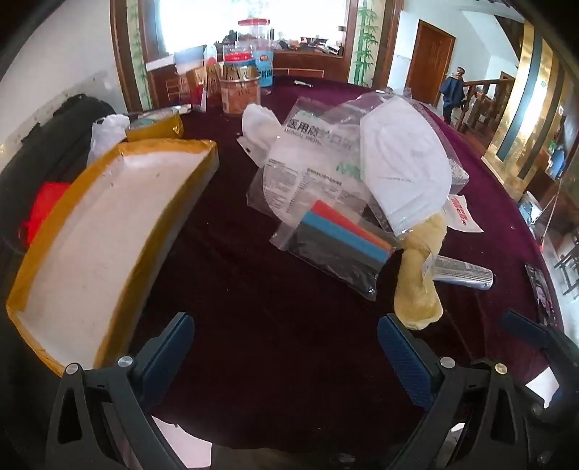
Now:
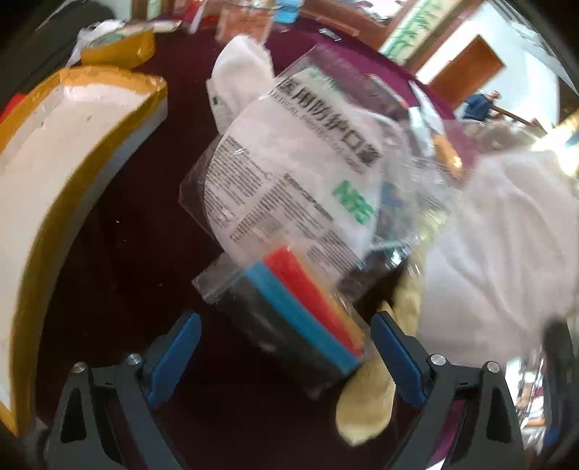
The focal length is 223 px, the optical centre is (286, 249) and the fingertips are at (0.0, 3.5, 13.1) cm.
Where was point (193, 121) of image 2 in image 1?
[238, 164]
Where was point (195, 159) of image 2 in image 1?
[249, 182]
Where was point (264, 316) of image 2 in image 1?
[319, 242]
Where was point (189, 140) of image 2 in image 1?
[240, 174]
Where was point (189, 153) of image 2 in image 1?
[242, 182]
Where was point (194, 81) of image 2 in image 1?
[225, 142]
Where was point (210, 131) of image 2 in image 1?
[252, 166]
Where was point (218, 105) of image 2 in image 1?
[251, 151]
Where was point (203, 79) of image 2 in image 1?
[233, 139]
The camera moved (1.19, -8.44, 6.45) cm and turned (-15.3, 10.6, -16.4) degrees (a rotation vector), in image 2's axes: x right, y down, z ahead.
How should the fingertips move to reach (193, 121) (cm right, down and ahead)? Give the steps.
Match in image 1: (238, 164)
Lens distortion: too large to triangulate
Depth: about 14.7 cm
Right of the camera: about -7.5 cm
Down from the camera: about -10.4 cm
From the fingertips = (right, down, depth) - fingertips = (-7.5, -10.4, 14.7) - (0.0, 3.5, 13.1) = (-7.5, -13.9, 1.6) cm
Between the fingers? no
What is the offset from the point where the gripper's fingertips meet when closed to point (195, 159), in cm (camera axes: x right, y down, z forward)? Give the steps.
Match in image 1: (249, 182)
Lens distortion: too large to triangulate
Depth: about 13.8 cm
Right of the camera: about -6.4 cm
Down from the camera: about -6.3 cm
From the fingertips = (right, down, depth) - fingertips = (-6.4, -6.3, 13.8) - (0.0, 3.5, 13.1) = (-6.4, -9.8, 0.7) cm
Between the fingers? no
